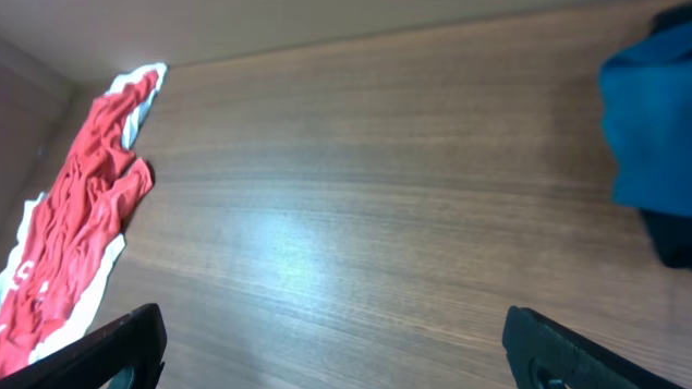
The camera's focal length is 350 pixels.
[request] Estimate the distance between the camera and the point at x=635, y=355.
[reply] 271 mm
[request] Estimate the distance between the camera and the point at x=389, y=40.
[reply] 492 mm
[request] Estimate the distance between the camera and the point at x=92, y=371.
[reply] 66 mm
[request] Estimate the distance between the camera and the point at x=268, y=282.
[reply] 425 mm
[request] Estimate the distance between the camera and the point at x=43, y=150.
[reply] 797 mm
